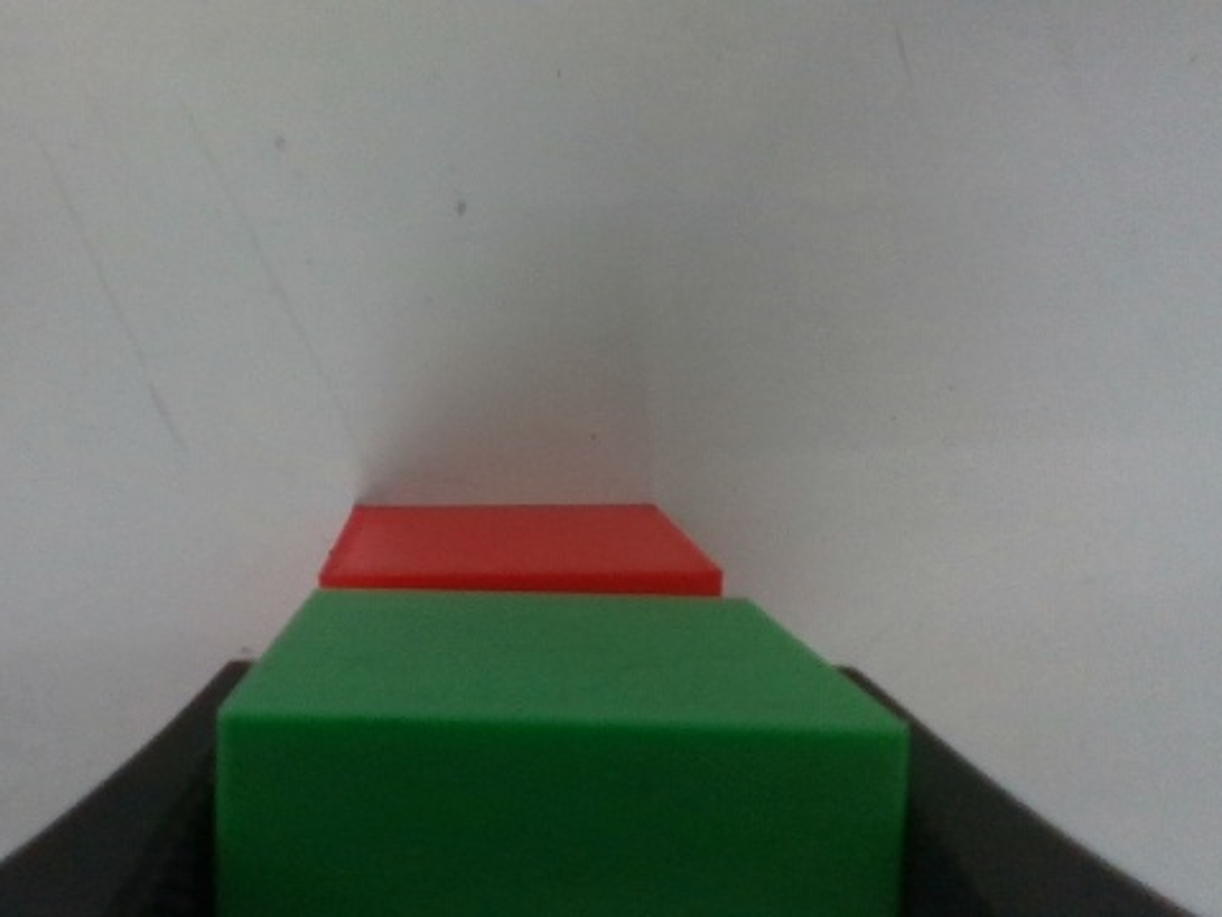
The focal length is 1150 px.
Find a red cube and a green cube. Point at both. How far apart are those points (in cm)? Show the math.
Red cube: at (525, 551), depth ≈ 16.8 cm
Green cube: at (561, 760), depth ≈ 9.9 cm
Gap in the image plane ≈ 1.2 cm
Depth gap = 16.8 − 9.9 = 6.9 cm
Straight-line distance = √(gap in the image plane² + depth gap²) = √(1.2² + 6.9²) = 7.0 cm
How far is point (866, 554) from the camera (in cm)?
19.0
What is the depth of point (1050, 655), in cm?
19.3
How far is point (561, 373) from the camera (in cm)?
18.4
